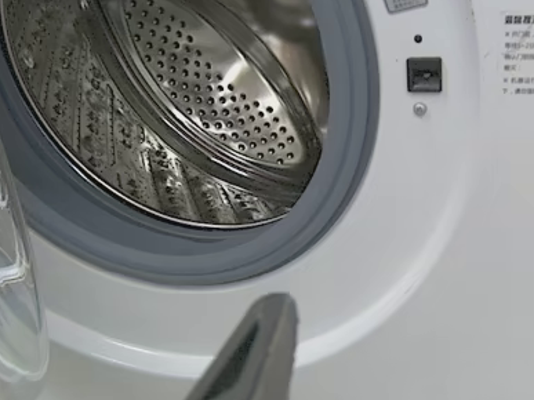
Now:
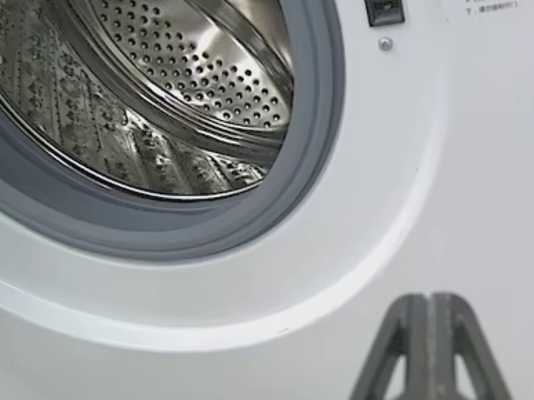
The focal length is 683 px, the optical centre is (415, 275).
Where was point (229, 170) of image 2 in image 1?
[237, 200]
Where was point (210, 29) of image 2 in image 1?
[239, 63]
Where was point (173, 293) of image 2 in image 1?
[172, 316]
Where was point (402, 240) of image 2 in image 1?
[410, 294]
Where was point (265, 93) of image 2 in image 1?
[283, 130]
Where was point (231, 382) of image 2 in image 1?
out of view
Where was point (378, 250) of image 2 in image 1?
[382, 302]
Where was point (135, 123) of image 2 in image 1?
[151, 143]
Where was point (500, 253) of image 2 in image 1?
[501, 320]
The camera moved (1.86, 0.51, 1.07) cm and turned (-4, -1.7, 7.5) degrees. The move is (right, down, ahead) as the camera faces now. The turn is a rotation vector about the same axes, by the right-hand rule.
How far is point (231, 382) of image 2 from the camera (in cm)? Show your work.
Same point in image 1: out of view, so can't triangulate
Estimated depth: about 59.9 cm
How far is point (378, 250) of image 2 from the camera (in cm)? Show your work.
Same point in image 1: (382, 302)
Lens distortion: small
Without the rotation = (382, 302) rotated by (4, 1.7, -7.5) degrees = (403, 257)
Shift in x = 403 - 378 = 25 px
Pixels from centre = 403 - 415 = -12 px
Depth = (focal length * move right - pixels from centre * move ahead) / shift = (683 * 1.86 - (-12) * 1.07) / 25 = (1270.38 - (-12.84)) / 25 = 1283.22 / 25 = 51.3 cm
